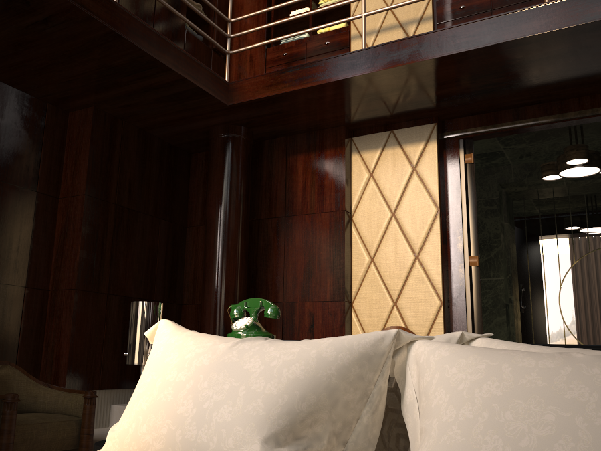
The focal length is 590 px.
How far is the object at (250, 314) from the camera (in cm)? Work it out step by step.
Edges: (229, 316), (280, 316)
Actual size ≈ 16.0 cm
Size in the image = 280 - 229 = 51 px
Distance = focal length · actual size / size in the image = 590 · 16.0 / 51 = 185.1 cm
